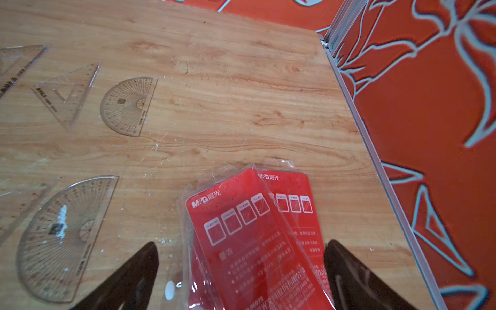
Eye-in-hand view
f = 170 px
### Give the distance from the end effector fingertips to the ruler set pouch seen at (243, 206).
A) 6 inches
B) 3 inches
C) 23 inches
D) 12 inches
B

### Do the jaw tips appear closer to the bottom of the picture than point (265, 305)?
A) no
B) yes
A

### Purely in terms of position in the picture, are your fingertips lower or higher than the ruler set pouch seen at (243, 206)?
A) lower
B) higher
A

